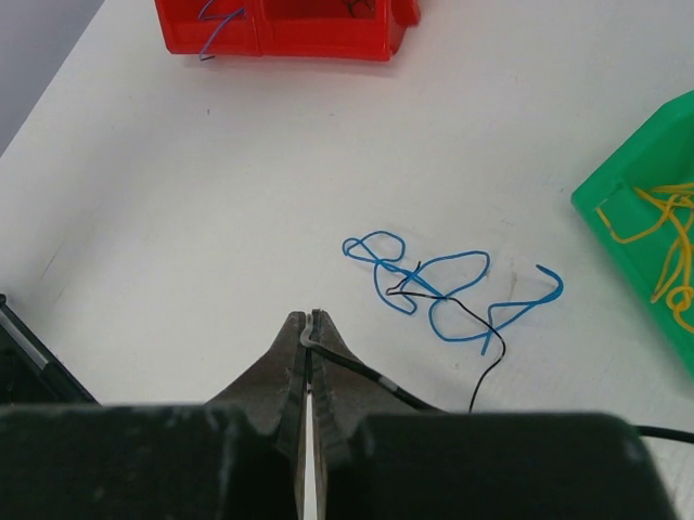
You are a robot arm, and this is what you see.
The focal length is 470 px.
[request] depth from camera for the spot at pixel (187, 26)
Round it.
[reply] Estimated at 43 cm.
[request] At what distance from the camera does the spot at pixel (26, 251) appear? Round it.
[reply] Close to 47 cm.
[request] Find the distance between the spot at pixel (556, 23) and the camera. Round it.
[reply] It's about 34 cm away.
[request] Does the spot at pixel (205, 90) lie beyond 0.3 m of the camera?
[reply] Yes
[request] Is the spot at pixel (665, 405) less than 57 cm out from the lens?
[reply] Yes
